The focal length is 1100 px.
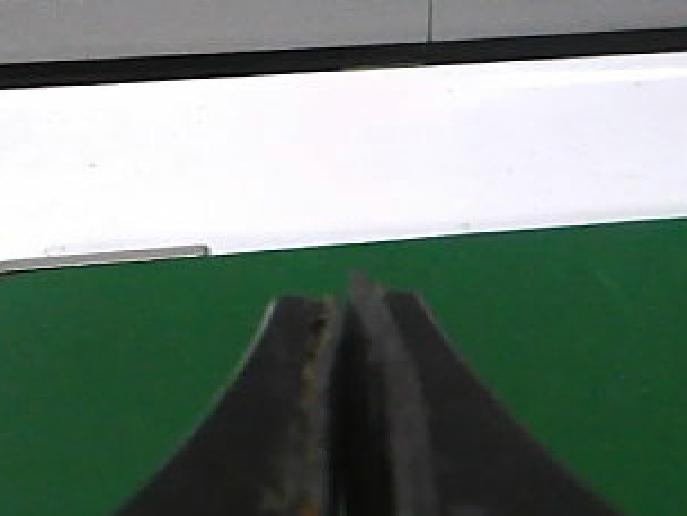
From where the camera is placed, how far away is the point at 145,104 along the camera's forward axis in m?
0.547

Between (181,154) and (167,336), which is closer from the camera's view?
(167,336)

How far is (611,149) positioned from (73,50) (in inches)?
10.70

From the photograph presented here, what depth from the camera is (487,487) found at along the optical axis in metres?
0.078

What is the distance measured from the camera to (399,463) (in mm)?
86

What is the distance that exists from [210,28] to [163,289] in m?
0.214

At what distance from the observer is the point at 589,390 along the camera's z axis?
1.139 feet

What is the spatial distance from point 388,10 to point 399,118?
57mm

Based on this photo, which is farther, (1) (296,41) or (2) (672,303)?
(1) (296,41)

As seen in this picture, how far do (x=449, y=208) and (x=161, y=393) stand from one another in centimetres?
19.0

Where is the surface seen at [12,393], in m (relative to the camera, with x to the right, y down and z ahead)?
(-0.102, 0.041, 0.350)

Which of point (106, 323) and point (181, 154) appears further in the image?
point (181, 154)

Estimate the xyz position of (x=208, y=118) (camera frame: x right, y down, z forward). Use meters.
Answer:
(-0.067, -0.068, 0.539)

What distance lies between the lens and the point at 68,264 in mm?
383

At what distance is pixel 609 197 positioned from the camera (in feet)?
1.632

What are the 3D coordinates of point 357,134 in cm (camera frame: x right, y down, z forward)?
(0.7, -6.0, 53.0)

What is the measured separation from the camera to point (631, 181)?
50.4cm

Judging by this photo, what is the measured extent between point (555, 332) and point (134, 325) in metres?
0.137

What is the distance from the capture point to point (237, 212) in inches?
19.49

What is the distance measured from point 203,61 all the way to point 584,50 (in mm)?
200

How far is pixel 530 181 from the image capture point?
0.505 meters

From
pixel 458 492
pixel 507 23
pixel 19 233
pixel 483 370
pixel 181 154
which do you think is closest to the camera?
pixel 458 492

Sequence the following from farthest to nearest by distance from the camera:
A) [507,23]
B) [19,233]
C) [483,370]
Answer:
[507,23] → [19,233] → [483,370]
